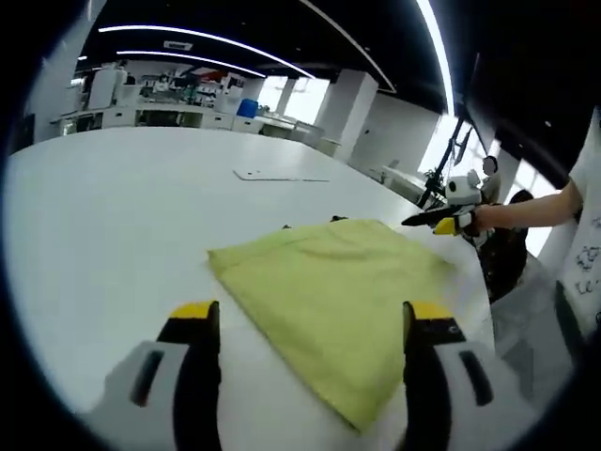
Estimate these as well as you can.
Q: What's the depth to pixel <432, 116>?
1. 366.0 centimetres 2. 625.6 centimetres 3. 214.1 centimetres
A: 1. 366.0 centimetres
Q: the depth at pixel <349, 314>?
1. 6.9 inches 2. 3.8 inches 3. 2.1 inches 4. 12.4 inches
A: 1. 6.9 inches
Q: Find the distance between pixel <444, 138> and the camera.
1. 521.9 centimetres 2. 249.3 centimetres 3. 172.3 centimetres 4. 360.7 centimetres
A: 4. 360.7 centimetres
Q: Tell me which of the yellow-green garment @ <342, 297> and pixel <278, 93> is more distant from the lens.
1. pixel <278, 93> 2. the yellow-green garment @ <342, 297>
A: 1. pixel <278, 93>
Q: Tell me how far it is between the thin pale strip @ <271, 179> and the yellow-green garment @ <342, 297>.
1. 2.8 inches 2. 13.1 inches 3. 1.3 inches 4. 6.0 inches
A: 2. 13.1 inches
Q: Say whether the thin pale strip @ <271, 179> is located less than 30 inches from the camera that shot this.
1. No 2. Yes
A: 2. Yes
